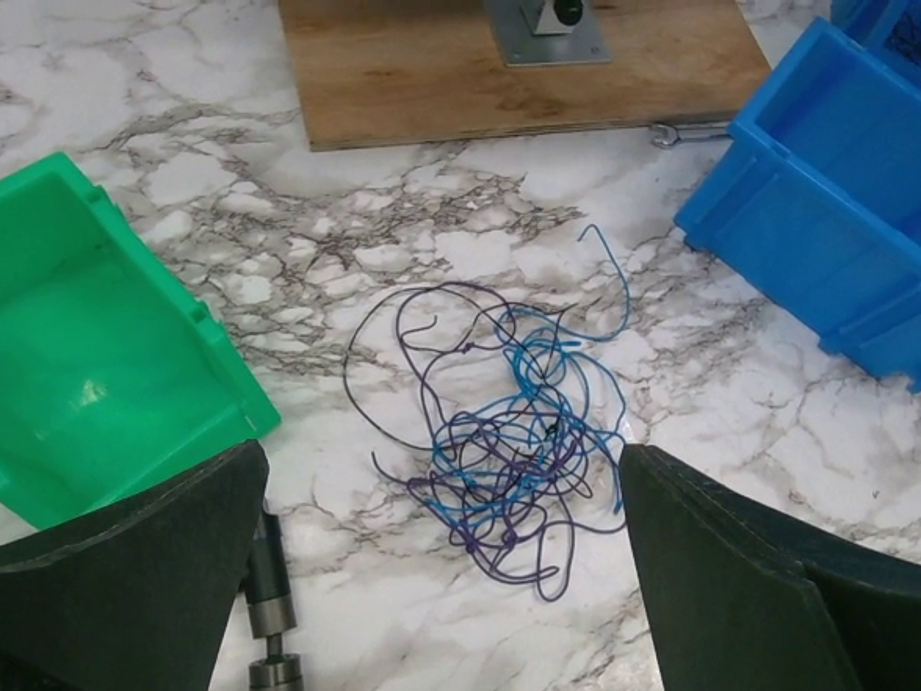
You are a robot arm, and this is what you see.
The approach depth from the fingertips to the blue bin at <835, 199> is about 0.259 m.
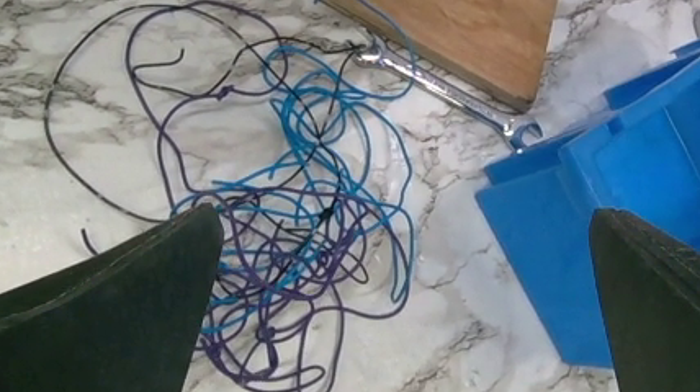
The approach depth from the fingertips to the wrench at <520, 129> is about 0.211 m.
